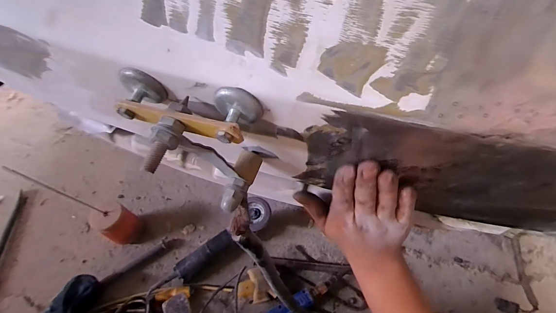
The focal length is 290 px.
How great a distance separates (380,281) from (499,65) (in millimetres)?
248

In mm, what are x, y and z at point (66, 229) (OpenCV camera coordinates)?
(-613, 211, 827)

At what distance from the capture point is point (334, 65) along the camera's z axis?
0.163 m

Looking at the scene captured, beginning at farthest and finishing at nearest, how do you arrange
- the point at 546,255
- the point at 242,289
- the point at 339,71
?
the point at 546,255
the point at 242,289
the point at 339,71

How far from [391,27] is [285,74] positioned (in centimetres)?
6.2

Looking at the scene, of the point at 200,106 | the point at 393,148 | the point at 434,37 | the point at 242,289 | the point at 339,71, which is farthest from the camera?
the point at 242,289

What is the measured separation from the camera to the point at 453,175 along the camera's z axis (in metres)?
0.209

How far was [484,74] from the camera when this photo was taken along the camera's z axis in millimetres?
149

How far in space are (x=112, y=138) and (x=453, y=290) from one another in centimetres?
87.5

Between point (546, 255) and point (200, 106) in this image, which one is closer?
point (200, 106)

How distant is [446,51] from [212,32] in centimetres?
12.9

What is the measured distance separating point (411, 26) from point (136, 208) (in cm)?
90.7

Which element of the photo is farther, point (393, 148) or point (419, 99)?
point (393, 148)

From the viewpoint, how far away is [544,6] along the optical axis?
123mm

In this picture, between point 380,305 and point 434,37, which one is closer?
point 434,37

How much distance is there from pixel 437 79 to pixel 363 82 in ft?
0.127

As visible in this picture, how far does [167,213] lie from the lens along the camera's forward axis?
0.864 m

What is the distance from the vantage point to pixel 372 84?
0.165 meters

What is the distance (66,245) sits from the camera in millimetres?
808

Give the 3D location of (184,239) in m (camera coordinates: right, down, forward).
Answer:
(-0.264, 0.236, 0.809)

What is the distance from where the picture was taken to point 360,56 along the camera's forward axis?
0.156m

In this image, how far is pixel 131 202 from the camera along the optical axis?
870 mm

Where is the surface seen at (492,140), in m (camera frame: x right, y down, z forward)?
(0.126, -0.010, 0.168)
